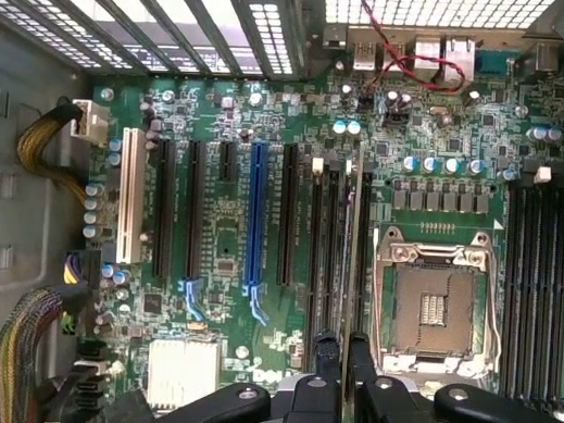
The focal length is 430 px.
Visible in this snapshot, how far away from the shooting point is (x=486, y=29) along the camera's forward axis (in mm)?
234

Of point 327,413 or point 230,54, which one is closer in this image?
point 327,413

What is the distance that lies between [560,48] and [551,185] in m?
0.08

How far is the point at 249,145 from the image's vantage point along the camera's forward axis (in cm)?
28.2

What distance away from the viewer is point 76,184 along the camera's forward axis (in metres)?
0.28

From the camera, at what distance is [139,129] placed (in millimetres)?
276

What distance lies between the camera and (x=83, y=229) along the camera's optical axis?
0.29m

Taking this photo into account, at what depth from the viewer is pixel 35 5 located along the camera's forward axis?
0.20 meters

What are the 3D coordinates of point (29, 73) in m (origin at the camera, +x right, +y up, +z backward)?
(-0.140, 0.077, -0.247)

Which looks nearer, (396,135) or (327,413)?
(327,413)

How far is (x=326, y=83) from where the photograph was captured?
27.8cm

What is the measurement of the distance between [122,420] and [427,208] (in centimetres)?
21.2

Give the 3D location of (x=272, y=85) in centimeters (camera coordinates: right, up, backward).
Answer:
(-0.6, 8.2, -28.3)

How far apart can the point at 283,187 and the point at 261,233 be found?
0.03m

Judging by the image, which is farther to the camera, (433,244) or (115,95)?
(115,95)

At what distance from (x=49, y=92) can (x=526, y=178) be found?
29.0 cm

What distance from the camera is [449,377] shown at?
25.5cm

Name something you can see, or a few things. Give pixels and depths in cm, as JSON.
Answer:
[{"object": "empty processor socket", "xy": [434, 305], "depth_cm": 26.2}]
